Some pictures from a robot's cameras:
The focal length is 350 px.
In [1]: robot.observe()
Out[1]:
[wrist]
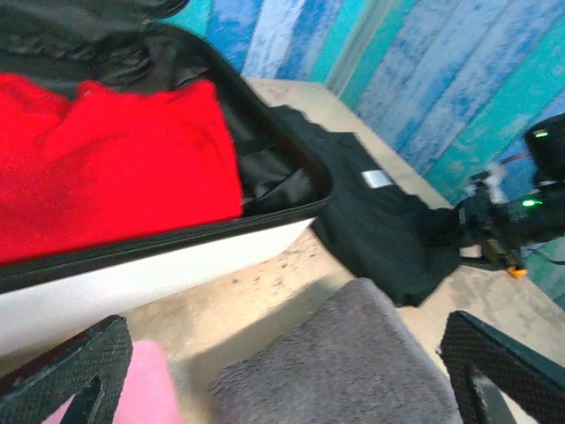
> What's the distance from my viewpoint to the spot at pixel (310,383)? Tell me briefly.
It's roughly 234mm from the lens.
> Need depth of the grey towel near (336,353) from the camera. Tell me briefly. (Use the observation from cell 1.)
Looks like 260mm.
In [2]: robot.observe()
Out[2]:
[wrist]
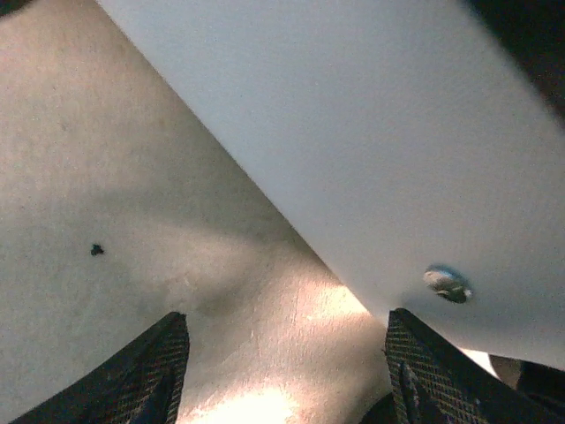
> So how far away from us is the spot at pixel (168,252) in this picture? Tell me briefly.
114mm or so.
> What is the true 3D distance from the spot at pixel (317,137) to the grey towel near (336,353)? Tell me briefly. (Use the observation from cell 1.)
Straight line: 394mm.
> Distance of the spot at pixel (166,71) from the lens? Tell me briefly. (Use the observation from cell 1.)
The depth is 438mm.
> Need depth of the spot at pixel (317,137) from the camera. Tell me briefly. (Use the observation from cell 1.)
Somewhere near 577mm.
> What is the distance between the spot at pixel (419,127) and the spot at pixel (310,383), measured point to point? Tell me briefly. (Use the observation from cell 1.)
~635mm
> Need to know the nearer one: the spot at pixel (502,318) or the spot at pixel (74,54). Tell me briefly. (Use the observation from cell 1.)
That's the spot at pixel (74,54).
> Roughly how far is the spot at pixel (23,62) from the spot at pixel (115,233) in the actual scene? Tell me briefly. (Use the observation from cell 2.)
Straight line: 60mm.
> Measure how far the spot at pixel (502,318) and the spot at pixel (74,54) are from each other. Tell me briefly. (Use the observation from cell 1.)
Best guess: 627mm.
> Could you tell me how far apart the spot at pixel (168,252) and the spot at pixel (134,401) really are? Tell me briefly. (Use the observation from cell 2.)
They're about 53mm apart.
